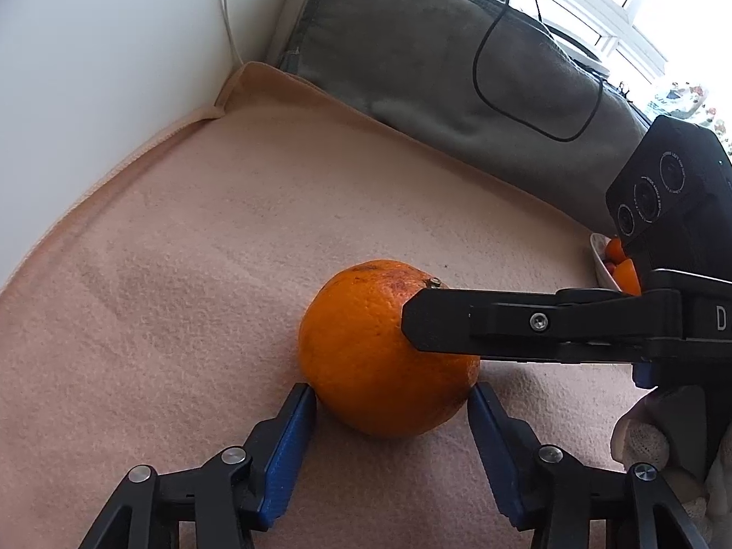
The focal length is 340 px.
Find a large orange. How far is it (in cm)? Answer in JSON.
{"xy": [391, 389], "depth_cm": 10.2}
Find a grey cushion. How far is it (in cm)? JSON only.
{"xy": [388, 38], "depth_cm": 27.0}
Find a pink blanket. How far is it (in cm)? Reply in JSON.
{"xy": [141, 337], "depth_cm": 10.9}
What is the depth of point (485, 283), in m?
0.238
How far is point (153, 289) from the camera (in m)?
0.124
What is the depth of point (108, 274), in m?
0.115
